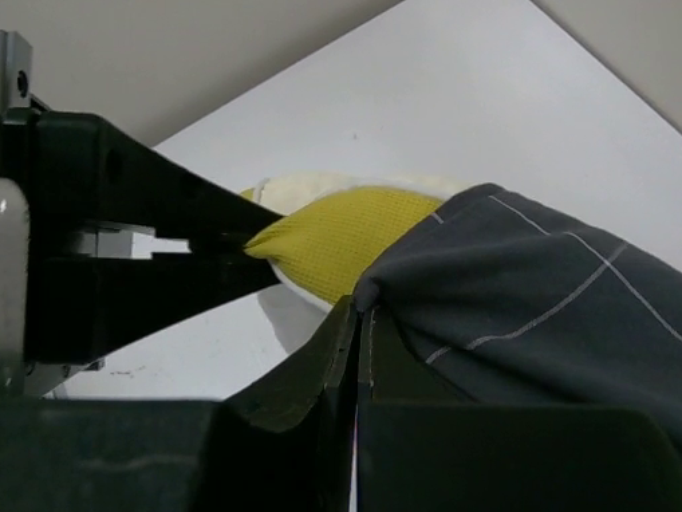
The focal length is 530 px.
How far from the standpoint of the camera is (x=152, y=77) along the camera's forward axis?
646 millimetres

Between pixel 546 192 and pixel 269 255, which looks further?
pixel 546 192

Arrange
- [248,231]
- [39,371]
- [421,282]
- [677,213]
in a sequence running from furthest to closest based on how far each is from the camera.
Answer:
[677,213] → [248,231] → [421,282] → [39,371]

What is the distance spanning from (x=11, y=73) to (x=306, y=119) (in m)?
0.546

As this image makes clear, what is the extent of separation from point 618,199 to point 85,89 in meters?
0.600

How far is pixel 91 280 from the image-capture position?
11.7 cm

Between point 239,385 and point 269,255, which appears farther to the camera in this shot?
point 239,385

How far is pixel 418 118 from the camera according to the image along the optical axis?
0.603m

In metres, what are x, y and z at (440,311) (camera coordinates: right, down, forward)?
(0.029, 0.016, 0.150)

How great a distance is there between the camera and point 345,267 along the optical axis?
0.163 meters

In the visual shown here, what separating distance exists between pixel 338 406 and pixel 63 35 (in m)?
0.621

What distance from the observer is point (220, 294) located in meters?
0.166

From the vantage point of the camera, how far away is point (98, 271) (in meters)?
0.119

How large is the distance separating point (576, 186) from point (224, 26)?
44.9 cm

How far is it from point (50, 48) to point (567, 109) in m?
0.559

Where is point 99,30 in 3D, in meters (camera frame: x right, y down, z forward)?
(-0.259, -0.243, 0.575)

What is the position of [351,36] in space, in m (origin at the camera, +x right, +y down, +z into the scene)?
(0.014, -0.288, 0.682)

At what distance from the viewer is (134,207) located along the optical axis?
0.132 m

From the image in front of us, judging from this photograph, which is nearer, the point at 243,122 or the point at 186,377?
the point at 186,377

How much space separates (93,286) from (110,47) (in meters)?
0.571

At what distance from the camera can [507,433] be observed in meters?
0.032

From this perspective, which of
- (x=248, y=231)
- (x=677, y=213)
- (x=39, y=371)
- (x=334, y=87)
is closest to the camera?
(x=39, y=371)

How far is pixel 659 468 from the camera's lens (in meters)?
0.030
